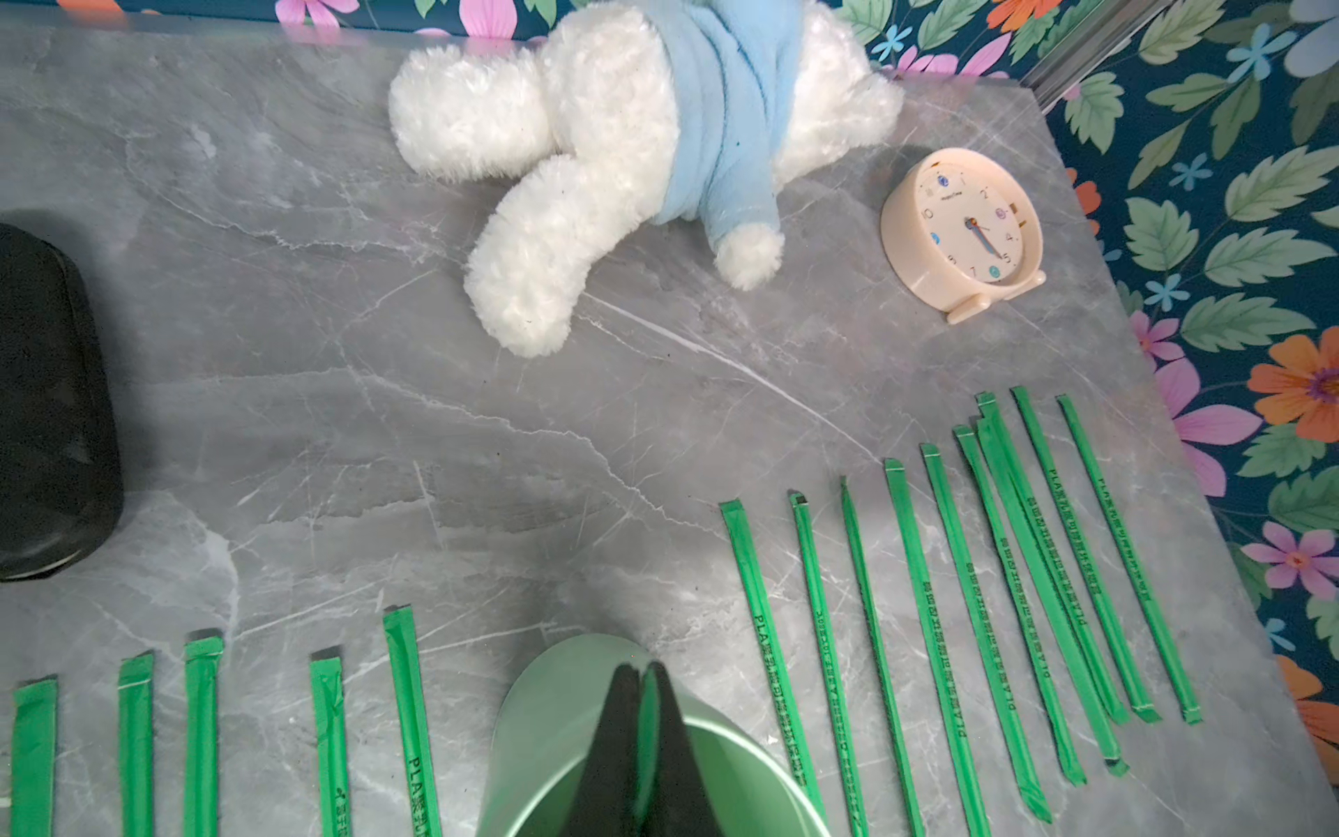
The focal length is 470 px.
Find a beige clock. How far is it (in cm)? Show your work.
Location: (959, 224)
Edges: (924, 158), (993, 301)
Apparent size = √((993 - 924)² + (301 - 158)²) = 159 px
True size ≈ 12.3 cm
Depth = focal length · true size / apparent size = 470 · 12.3 / 159 = 36.4 cm
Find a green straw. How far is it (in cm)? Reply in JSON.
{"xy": [1160, 629], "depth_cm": 35.6}
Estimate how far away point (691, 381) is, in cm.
31.9
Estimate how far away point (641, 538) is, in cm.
28.4
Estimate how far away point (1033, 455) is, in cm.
37.6
